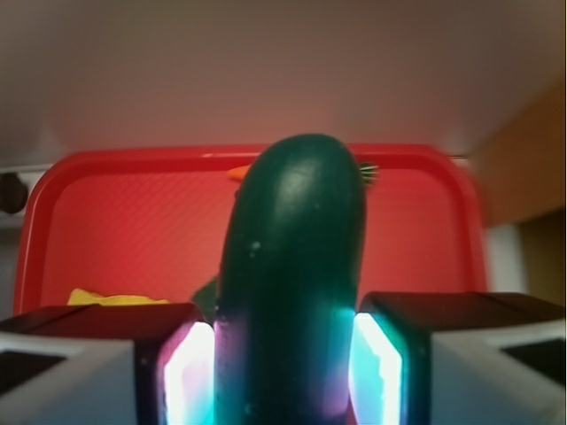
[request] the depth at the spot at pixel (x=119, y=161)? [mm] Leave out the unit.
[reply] 283
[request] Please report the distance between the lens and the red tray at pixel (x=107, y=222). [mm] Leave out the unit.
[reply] 281
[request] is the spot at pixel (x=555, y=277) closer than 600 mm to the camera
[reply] yes
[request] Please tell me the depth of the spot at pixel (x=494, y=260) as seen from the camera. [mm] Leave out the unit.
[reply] 261
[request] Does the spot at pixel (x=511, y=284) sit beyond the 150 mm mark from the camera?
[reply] yes
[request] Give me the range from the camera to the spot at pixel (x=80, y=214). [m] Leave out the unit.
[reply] 0.283
